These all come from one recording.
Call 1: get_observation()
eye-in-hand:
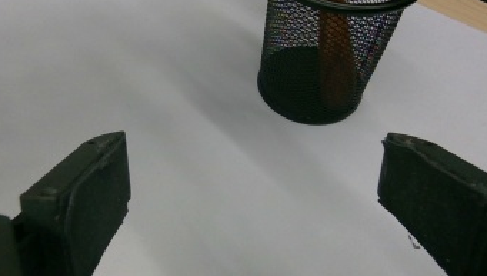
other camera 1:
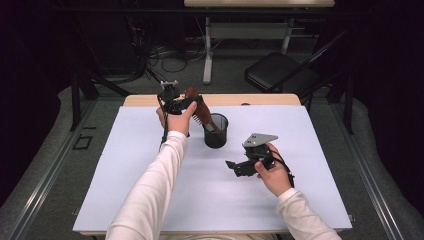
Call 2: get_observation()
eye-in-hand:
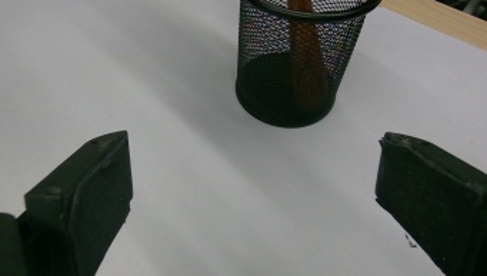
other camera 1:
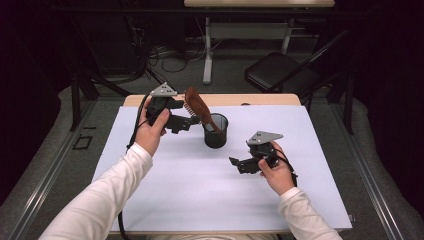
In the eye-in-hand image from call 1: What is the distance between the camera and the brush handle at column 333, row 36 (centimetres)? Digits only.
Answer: 17.0
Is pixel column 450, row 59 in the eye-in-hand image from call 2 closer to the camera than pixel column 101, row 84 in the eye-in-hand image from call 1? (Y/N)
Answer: N
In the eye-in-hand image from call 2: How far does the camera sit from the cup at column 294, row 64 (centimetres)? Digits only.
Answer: 19.4
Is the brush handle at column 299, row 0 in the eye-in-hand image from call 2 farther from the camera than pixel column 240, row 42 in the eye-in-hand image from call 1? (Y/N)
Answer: N
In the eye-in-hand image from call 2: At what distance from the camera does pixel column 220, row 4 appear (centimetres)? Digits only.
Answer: 33.5
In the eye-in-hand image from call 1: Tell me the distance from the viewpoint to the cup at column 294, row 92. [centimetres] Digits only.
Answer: 21.6
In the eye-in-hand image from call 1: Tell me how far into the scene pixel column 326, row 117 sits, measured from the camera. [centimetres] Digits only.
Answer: 22.8
